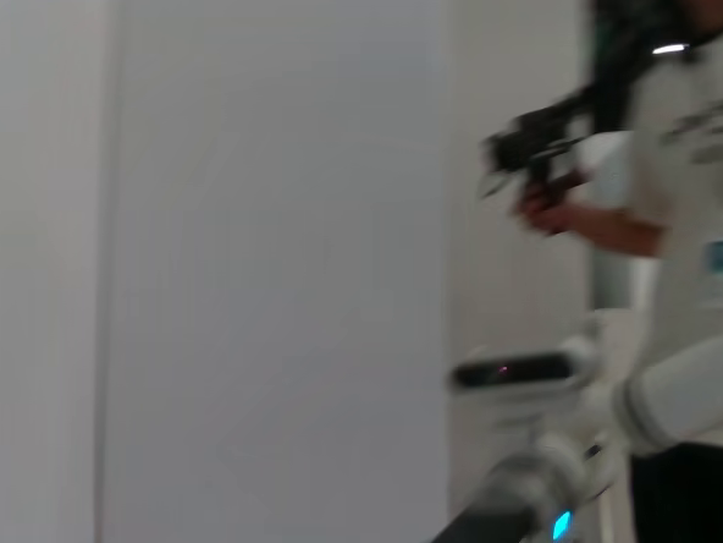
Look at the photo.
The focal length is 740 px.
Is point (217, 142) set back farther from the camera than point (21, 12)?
yes
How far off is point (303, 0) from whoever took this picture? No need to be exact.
~875mm
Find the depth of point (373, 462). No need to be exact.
~808mm
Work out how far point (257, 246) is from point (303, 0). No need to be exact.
~295mm
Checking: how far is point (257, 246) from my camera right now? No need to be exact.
~842mm
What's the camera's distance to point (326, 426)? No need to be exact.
~813mm
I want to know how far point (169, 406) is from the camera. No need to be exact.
~821mm
